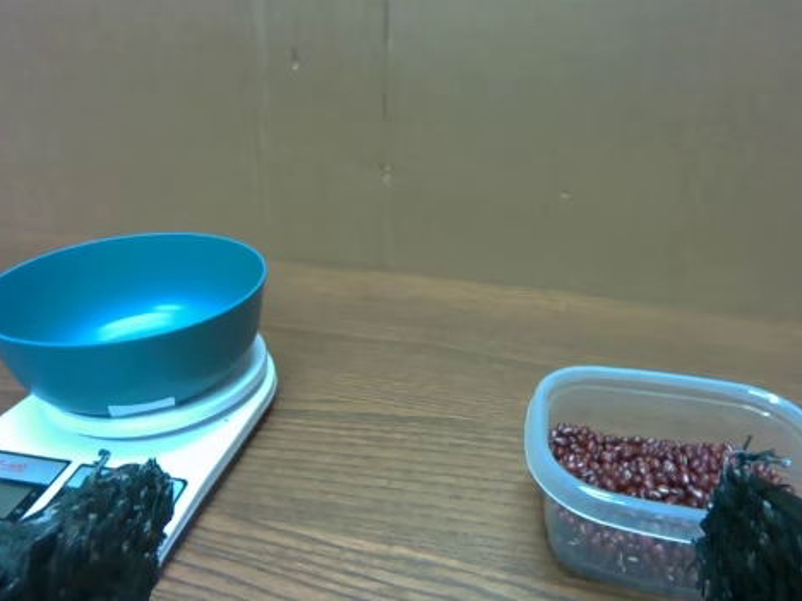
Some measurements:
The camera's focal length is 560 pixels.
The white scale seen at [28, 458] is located 33.8 cm from the end effector's fingertips.
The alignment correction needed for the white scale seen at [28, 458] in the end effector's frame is 24.4 cm left and 15.2 cm down.
